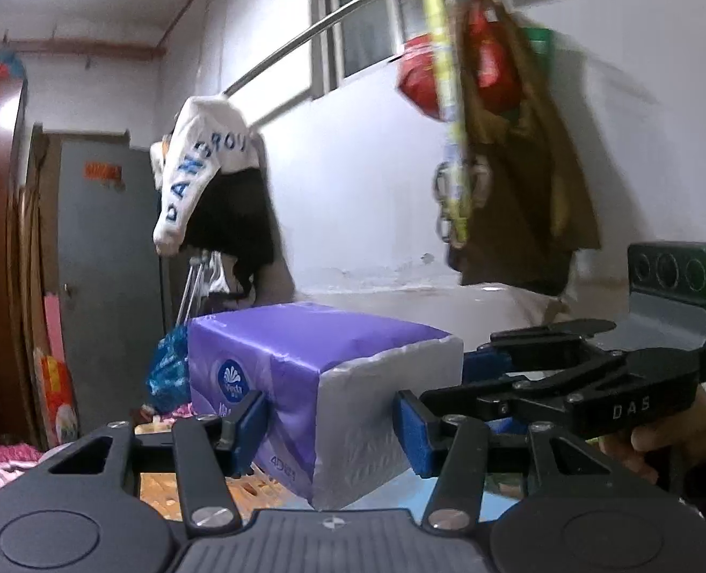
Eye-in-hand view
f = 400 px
Q1. Please tell me the depth of the point at [629, 99] as seen from the camera. Measure in cm.
A1. The point at [629, 99] sits 61 cm from the camera.

Q2. How far away does the point at [118, 366] sit from the point where this was shot (cm)?
A2. The point at [118, 366] is at a depth of 228 cm.

Q3. delta depth the point at [167, 317] vs the point at [285, 162] (cm)?
A3. Behind the point at [285, 162], at a greater camera distance, sits the point at [167, 317], by 117 cm.

Q4. Which is nearest the camera out of the point at [407, 181] and the point at [215, 284]?
A4. Comparing the point at [407, 181] with the point at [215, 284], the nearer to the camera is the point at [407, 181].

Q5. 300 cm: is the point at [78, 386] farther than that from the camera? Reply YES or NO.
A5. NO.

